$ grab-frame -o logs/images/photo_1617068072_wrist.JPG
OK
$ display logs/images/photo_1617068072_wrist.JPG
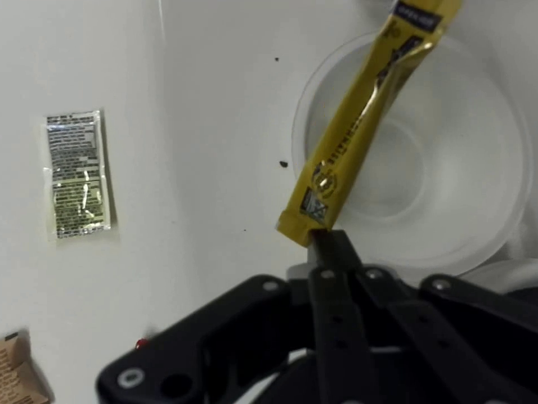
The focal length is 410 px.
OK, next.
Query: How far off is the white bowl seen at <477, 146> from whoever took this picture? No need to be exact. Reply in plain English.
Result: It's roughly 29 cm from the lens.
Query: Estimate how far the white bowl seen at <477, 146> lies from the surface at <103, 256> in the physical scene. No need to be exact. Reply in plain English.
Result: I'd say 26 cm.
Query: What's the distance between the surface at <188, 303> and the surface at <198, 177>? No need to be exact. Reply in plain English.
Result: They're about 8 cm apart.
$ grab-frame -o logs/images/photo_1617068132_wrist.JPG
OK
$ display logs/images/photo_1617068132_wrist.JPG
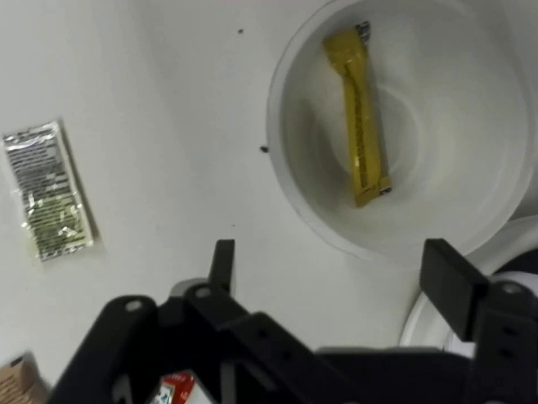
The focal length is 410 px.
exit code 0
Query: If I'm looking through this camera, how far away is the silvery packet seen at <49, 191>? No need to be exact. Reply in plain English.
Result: It's 24 cm away.
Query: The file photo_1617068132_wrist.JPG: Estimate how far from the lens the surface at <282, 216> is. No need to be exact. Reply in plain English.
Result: Somewhere near 27 cm.
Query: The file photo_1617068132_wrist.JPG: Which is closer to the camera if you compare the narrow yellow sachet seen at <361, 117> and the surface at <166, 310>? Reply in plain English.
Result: The surface at <166, 310> sits closer.
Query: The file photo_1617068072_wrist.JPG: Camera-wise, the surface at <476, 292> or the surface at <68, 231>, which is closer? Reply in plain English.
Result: The surface at <476, 292>, I think.
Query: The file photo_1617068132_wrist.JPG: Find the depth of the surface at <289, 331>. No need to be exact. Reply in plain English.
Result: 27 cm or so.
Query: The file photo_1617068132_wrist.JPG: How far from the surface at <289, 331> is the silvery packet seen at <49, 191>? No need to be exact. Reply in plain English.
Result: 17 cm
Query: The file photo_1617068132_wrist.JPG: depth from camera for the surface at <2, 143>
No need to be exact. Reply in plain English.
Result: That's 24 cm.
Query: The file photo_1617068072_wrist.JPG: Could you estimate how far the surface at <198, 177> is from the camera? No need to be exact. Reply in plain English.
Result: Around 27 cm.
